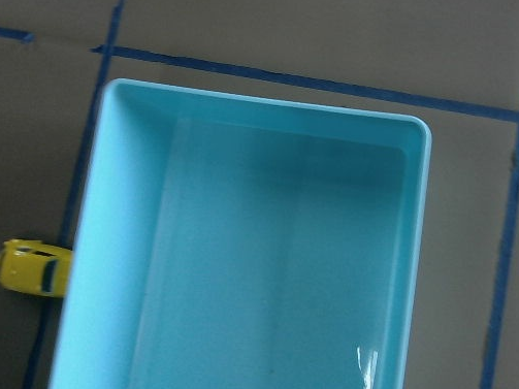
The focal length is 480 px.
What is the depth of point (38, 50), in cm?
49.5
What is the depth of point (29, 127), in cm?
48.6
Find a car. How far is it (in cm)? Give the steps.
Location: (31, 266)
Edge pixels: (27, 292), (37, 240)
Apparent size = √((37 − 27)² + (292 − 240)²) = 53 px
Physical size ≈ 4.9 cm
Distance = focal length × physical size / apparent size = 480 × 4.9 / 53 = 44.4 cm
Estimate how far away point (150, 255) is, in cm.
44.7
